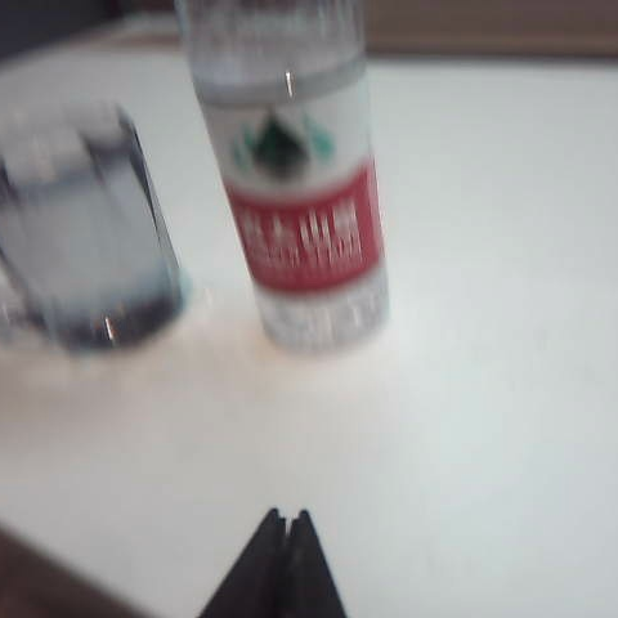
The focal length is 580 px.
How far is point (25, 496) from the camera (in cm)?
22.5
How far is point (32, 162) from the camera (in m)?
0.280
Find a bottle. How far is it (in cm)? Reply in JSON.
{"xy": [278, 65], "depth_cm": 18.8}
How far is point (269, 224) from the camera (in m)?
0.223
